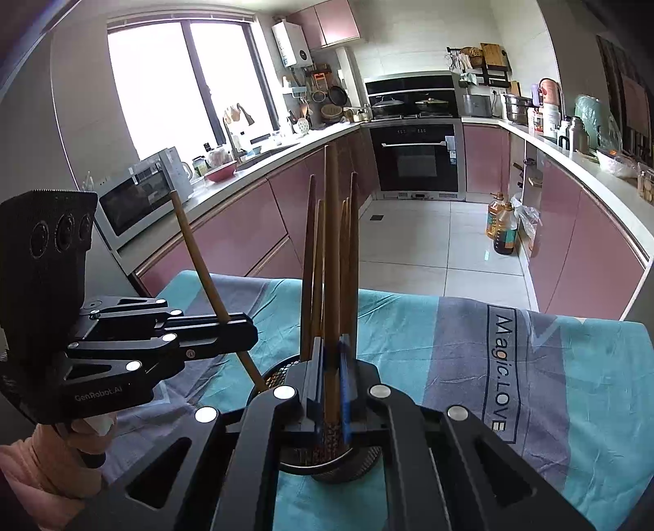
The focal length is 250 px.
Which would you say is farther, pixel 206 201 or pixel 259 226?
pixel 259 226

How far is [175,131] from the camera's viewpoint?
3.803 feet

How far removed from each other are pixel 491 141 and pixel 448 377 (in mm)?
2179

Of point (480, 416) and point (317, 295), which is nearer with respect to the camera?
point (317, 295)

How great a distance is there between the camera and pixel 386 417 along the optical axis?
6.9cm

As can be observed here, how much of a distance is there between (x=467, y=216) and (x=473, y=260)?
61.5 cm

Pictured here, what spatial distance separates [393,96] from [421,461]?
2.637 m

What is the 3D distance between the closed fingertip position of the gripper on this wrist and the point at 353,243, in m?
0.065

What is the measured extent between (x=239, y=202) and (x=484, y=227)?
171.1 cm

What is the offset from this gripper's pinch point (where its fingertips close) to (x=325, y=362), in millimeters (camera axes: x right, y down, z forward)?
(-3, -1, -21)

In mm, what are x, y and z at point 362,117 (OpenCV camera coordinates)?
(335, -1662, 2102)

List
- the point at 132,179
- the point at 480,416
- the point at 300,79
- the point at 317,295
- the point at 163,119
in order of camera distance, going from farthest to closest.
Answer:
the point at 300,79 > the point at 163,119 > the point at 132,179 > the point at 480,416 > the point at 317,295

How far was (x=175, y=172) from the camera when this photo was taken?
31.49 inches

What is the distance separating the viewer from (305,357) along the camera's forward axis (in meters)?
0.149

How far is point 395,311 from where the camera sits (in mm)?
300

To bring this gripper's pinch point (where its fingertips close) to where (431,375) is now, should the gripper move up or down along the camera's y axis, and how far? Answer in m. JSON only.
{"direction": "down", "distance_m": 0.057}

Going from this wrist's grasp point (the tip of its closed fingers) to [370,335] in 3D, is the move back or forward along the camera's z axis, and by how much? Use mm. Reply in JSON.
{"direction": "forward", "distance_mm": 161}

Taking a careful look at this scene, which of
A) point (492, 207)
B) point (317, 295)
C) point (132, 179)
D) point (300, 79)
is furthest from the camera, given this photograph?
point (300, 79)

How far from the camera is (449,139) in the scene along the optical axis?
1.681 m

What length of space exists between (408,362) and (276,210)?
41.67 inches

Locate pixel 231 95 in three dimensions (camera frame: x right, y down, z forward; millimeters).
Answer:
(-782, -1504, 1482)

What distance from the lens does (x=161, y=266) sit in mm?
663

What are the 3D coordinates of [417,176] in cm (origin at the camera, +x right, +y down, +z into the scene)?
(80.8, -98.2, 206.3)

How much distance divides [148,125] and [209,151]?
1.512 ft

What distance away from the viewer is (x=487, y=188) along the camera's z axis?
5.922ft

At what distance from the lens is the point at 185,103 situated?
45.55 inches

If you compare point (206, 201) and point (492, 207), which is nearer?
point (206, 201)
